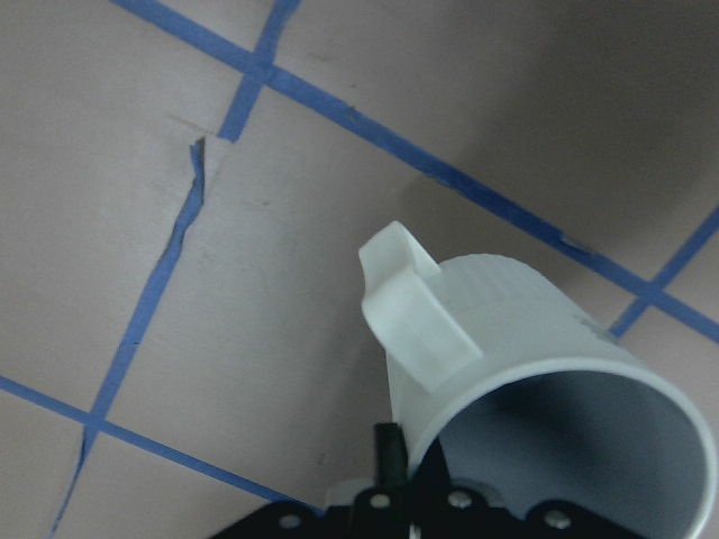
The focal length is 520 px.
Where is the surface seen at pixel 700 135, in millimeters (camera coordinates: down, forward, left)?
(-70, 273, -177)

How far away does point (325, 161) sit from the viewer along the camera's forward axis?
0.271 meters

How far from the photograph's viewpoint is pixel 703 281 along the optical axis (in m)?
0.308

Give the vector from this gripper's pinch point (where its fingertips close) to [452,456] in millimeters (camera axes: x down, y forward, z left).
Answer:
(14, 40, -22)

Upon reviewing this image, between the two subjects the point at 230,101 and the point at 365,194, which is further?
the point at 365,194

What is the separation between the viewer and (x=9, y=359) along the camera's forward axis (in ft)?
1.017

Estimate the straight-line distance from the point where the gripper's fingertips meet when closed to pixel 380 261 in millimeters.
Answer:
61

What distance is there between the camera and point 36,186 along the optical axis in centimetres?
27.0

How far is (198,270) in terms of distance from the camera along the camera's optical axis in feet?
0.958

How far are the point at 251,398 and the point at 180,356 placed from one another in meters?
0.051

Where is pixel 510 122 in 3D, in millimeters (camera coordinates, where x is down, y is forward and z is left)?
(-75, 267, -75)

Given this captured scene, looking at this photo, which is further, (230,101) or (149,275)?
(149,275)

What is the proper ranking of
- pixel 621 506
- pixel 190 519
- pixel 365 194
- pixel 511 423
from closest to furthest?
pixel 621 506 → pixel 511 423 → pixel 365 194 → pixel 190 519

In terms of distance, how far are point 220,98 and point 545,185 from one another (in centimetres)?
17.5

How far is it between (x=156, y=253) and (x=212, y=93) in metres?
0.093

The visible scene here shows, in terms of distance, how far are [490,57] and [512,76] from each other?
1.5 cm

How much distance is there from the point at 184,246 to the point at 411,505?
21.1 centimetres

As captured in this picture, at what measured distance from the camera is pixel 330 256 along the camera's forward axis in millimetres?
292

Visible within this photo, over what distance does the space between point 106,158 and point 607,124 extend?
0.849 feet

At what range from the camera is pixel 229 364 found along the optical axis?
0.317m

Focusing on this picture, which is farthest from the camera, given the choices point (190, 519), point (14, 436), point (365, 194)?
point (190, 519)

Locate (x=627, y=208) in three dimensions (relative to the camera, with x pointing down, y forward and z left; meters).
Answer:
(-0.033, 0.288, -0.146)

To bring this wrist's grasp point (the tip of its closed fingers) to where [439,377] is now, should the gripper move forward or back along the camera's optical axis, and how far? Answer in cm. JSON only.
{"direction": "back", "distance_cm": 2.7}

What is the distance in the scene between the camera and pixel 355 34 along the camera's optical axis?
248 mm

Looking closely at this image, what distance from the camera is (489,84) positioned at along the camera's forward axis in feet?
0.850

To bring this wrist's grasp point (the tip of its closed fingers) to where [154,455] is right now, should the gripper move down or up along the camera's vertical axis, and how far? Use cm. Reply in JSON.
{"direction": "down", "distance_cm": 6.5}
